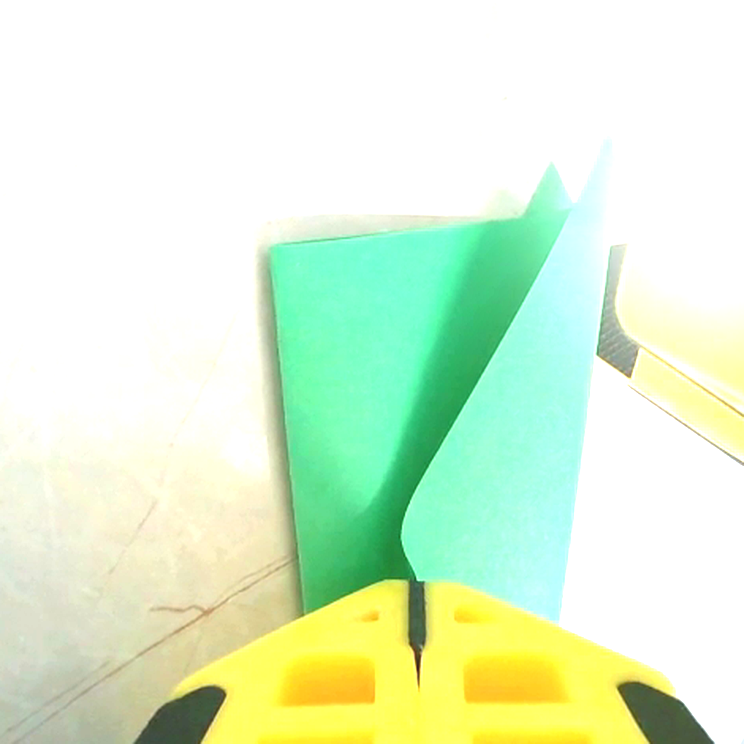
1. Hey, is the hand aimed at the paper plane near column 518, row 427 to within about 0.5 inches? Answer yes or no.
No
